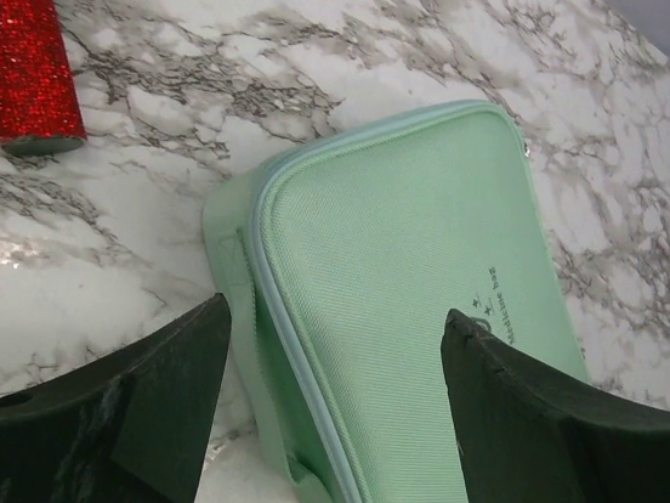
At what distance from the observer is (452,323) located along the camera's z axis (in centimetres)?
13.6

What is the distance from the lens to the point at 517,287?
31.1 cm

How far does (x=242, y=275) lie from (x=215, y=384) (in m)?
0.11

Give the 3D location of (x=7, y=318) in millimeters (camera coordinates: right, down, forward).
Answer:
(-167, 35, 246)

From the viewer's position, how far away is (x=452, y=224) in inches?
11.24

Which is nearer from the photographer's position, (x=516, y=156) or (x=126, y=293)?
(x=126, y=293)

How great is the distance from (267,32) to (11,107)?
0.585ft

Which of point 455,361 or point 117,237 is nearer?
point 455,361

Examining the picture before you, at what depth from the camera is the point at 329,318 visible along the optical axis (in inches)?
9.36

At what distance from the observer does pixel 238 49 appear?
1.076 feet

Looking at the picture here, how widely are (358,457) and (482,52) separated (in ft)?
1.33

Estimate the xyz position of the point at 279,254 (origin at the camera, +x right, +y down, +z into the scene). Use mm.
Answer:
(-26, 2, 228)

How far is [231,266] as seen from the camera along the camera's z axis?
0.874 ft

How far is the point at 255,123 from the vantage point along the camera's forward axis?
0.33 metres

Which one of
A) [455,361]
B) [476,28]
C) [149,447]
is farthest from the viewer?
[476,28]

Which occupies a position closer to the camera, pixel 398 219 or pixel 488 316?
pixel 398 219

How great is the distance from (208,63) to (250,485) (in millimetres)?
276

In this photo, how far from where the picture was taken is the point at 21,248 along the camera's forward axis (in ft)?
0.82

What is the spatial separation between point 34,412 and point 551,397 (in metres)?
0.08

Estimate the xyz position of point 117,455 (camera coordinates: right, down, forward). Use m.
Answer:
(-0.039, 0.036, 0.084)

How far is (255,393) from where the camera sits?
27.2 centimetres

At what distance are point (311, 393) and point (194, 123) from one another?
0.18 meters

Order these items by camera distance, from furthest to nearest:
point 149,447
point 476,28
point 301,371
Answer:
point 476,28 → point 301,371 → point 149,447
